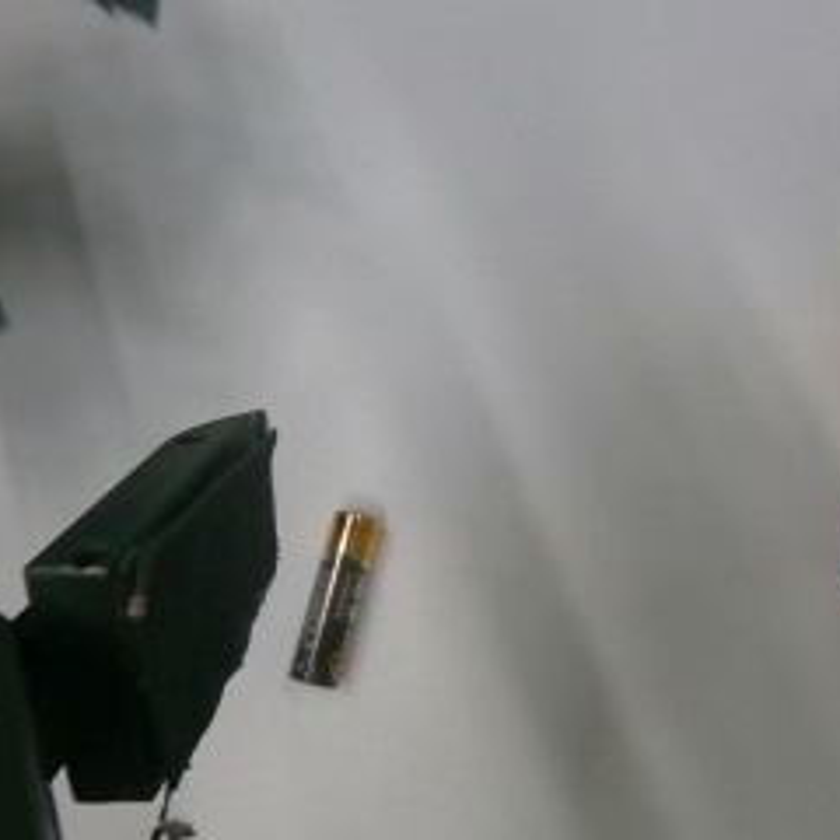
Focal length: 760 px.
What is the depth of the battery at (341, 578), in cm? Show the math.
Physical size ≈ 4.9 cm
Opposite edges: (313, 685), (359, 512)
Apparent size = √((359 − 313)² + (685 − 512)²) = 179 px
Distance = focal length × physical size / apparent size = 760 × 4.9 / 179 = 20.8 cm
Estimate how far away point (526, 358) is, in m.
0.26
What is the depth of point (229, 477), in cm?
8.1
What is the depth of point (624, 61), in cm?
30.0
